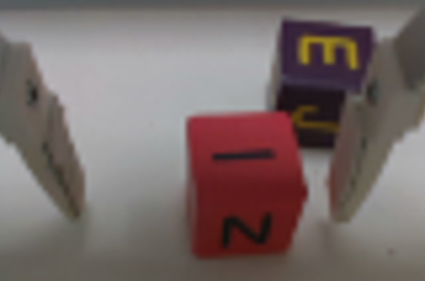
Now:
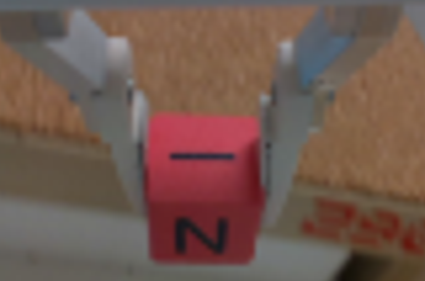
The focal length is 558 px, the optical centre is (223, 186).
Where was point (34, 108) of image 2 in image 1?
out of view
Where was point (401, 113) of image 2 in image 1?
out of view
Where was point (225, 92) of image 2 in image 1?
out of view
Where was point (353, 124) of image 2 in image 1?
out of view
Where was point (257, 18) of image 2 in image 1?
out of view
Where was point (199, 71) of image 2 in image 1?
out of view
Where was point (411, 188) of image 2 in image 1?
out of view
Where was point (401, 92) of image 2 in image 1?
out of view
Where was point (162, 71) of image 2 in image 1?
out of view
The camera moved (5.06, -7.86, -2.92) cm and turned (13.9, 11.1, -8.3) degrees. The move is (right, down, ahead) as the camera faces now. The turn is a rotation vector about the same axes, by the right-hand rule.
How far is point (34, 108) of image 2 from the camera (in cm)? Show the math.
In image 1: out of view, so can't triangulate
Depth ≈ 23.7 cm
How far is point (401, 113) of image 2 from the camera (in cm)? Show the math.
In image 1: out of view, so can't triangulate
Depth ≈ 33.8 cm
